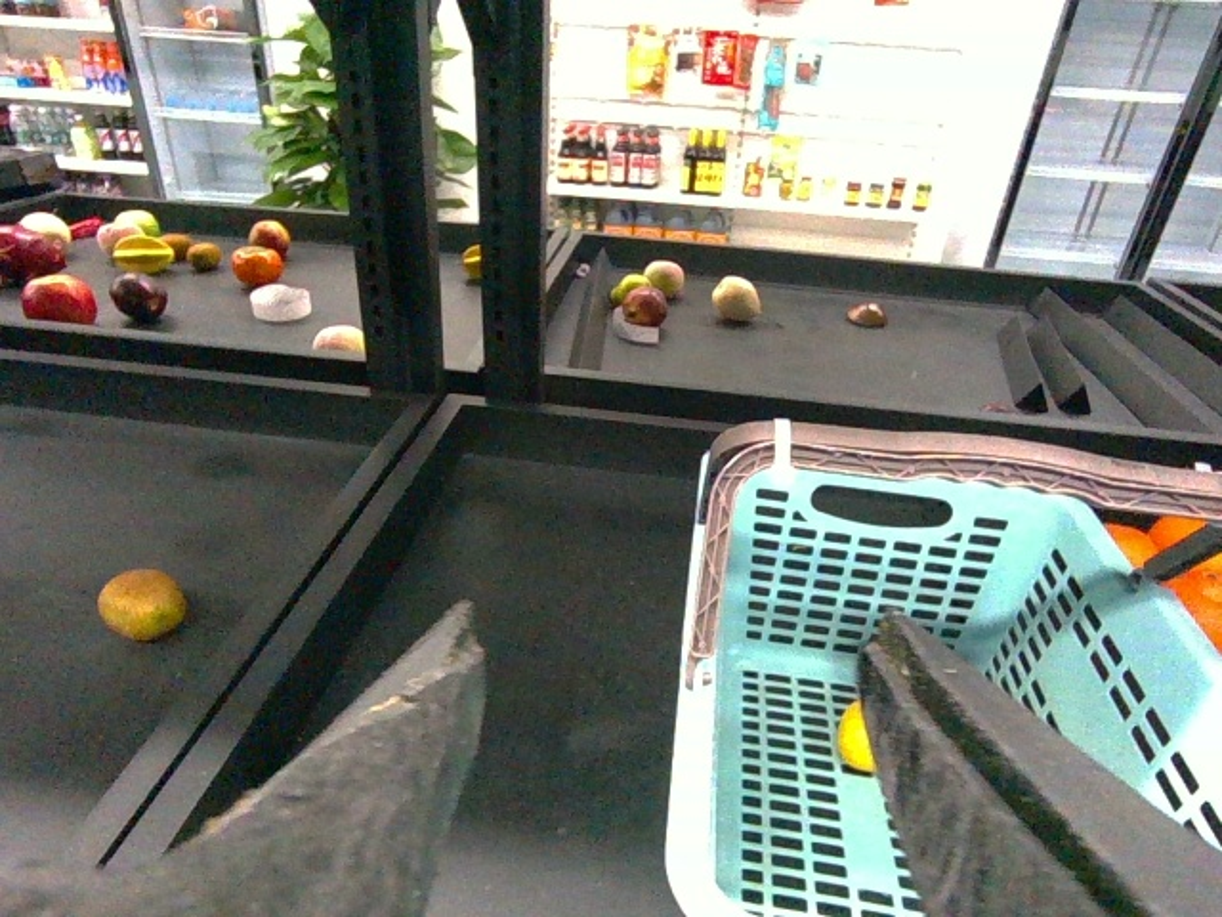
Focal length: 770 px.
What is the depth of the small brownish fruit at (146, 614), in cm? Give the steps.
Physical size ≈ 6.7 cm
Endpoints: (126, 572), (159, 639)
Size in the image = √((159 − 126)² + (639 − 572)²) = 75 px
Depth = focal length × physical size ÷ size in the image = 770 × 6.7 ÷ 75 = 68.8 cm
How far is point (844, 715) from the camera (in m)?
0.57
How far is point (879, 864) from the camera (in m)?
0.50
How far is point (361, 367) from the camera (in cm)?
100.9
